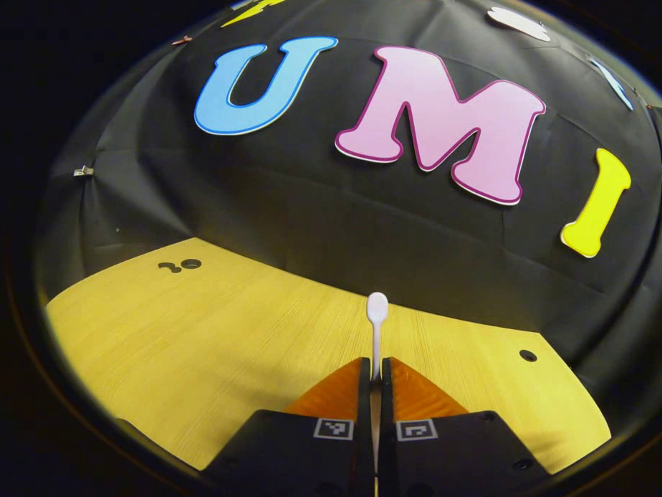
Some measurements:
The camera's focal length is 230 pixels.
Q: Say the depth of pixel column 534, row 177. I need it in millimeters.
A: The distance from the camera to pixel column 534, row 177 is 276 mm.
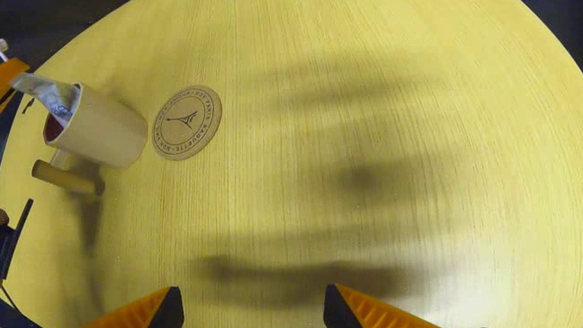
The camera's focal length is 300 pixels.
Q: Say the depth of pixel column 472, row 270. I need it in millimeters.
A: The distance from the camera to pixel column 472, row 270 is 163 mm.
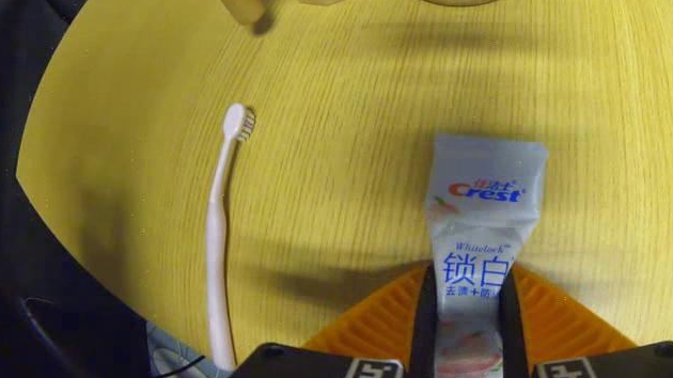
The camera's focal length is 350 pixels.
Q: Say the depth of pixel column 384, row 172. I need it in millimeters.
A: The distance from the camera to pixel column 384, row 172 is 166 mm.
